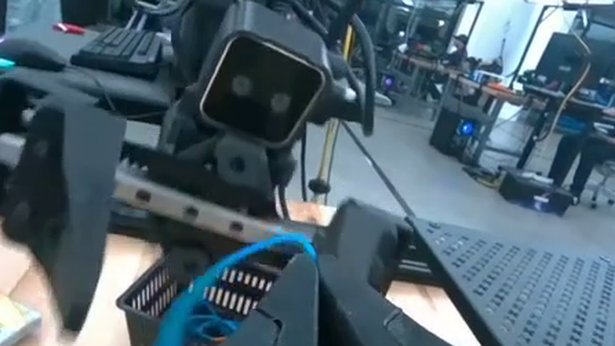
Q: depth of the spot at column 375, row 270
Answer in m. A rough figure will do.
A: 0.2
Q: Range to the spot at column 564, row 233 in m? A rough figure will do.
A: 3.2
Q: Is the spot at column 450, row 35 nearer than 12 m to the camera or not? (Y/N)
A: Y
